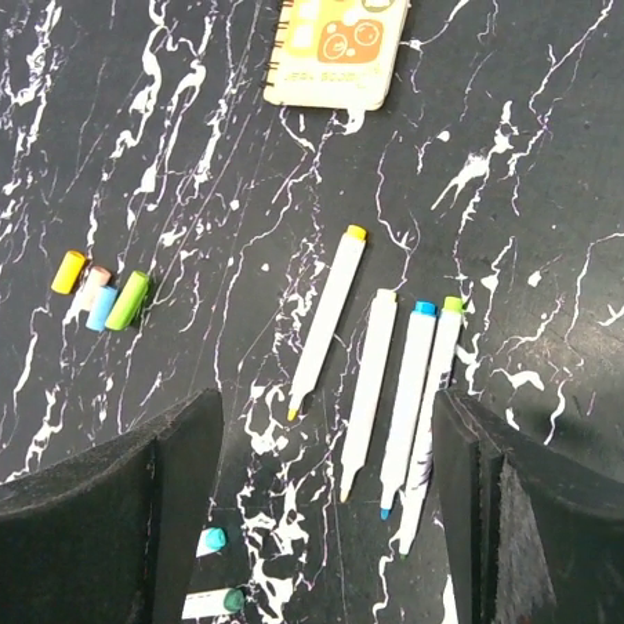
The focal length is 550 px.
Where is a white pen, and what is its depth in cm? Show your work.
Pixel: (420, 327)
Opposite edges: (386, 518), (426, 301)
Size in the image = √((426 - 386)² + (518 - 301)²) = 221 px
Real size ≈ 11.1 cm
Depth = focal length · real size / size in the image = 550 · 11.1 / 221 = 27.6 cm
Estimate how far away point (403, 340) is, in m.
0.28
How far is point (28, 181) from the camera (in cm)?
43.3
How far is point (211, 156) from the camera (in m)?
0.35
